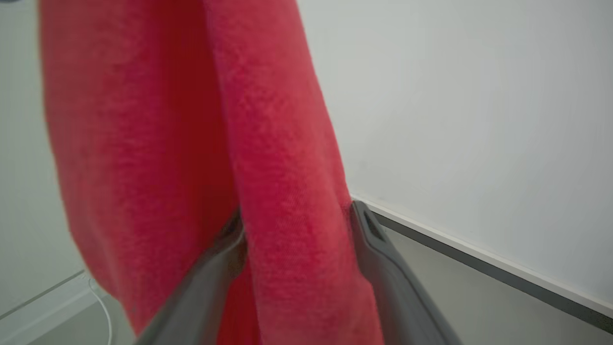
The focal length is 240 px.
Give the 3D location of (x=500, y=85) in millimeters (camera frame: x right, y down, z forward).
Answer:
(364, -165, 453)

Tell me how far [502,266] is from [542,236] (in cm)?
12.6

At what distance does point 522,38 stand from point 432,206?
1.351 feet

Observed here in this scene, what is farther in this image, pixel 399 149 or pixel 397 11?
pixel 399 149

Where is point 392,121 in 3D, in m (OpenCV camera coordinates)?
(0.227, -0.134, 0.646)

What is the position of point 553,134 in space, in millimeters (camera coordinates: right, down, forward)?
(446, -70, 421)

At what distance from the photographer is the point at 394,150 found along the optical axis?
26.65 inches

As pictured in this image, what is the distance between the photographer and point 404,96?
23.47 inches

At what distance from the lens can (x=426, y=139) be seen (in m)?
0.600

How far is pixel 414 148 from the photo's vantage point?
2.071 feet

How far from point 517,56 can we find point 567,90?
0.325ft

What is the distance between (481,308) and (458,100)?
465 millimetres

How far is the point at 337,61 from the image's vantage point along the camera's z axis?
2.266 ft

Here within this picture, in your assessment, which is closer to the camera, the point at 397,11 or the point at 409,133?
the point at 397,11

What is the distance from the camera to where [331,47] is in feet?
2.252

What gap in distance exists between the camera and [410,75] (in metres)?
0.565

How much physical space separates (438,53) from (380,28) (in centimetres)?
14.7

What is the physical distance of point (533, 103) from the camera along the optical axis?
426 millimetres

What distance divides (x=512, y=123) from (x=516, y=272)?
37.1 centimetres

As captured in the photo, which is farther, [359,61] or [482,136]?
[359,61]

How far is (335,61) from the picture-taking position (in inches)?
27.29
